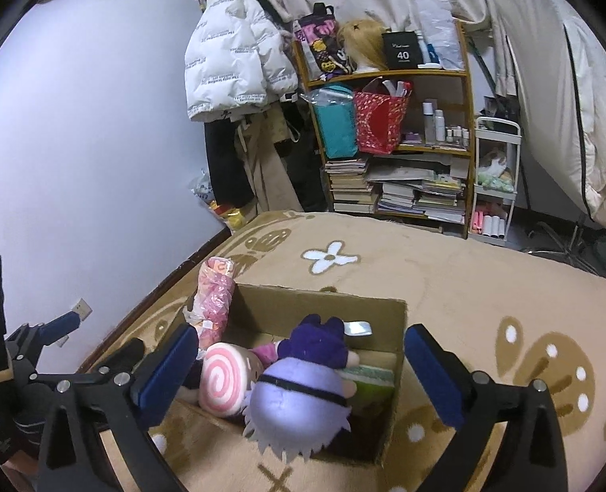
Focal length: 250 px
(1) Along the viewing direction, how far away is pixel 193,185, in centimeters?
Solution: 115.0
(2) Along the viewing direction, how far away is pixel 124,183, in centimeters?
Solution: 89.5
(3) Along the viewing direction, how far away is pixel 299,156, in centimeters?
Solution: 116.9
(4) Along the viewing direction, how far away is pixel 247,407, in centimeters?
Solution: 15.0
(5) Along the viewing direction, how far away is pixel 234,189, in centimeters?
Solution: 112.8
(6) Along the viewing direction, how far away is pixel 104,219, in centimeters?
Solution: 84.8
